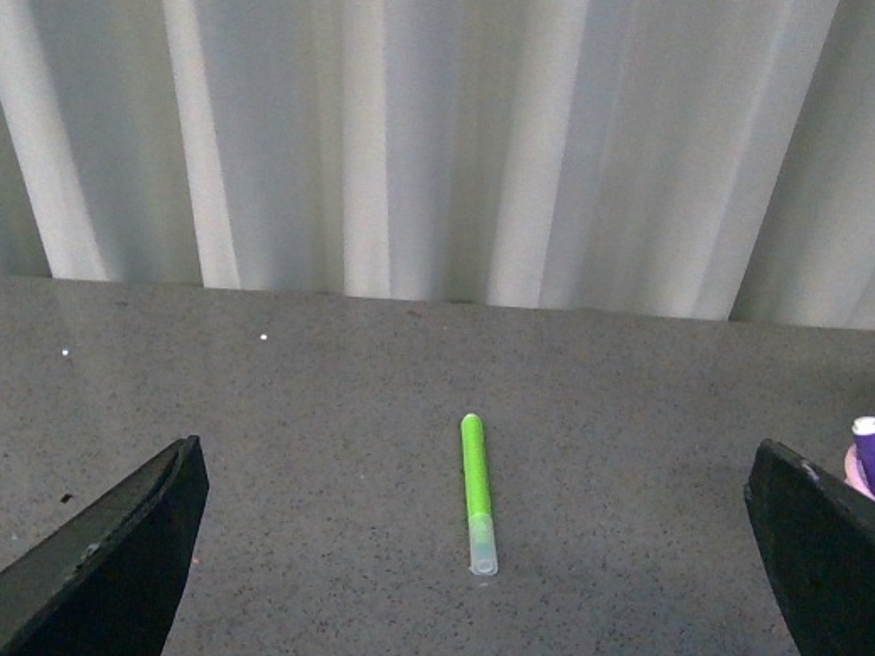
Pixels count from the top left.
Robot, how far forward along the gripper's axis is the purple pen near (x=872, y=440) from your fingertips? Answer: Only counting the approach direction, the purple pen near (x=872, y=440) is forward of the fingertip plane by 0.199 m.
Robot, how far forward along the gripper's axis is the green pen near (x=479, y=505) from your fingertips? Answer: Only counting the approach direction, the green pen near (x=479, y=505) is forward of the fingertip plane by 0.243 m.
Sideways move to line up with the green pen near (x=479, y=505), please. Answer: Taken left-right from the claw, the green pen near (x=479, y=505) is located 0.037 m right.
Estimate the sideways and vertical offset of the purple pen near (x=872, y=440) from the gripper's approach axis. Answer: To center the purple pen near (x=872, y=440) on the tool axis, the gripper moves 0.238 m right and 0.161 m down.
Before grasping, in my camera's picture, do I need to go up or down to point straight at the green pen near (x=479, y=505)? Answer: In this camera frame, the fingers aim at the green pen near (x=479, y=505) once they move down.
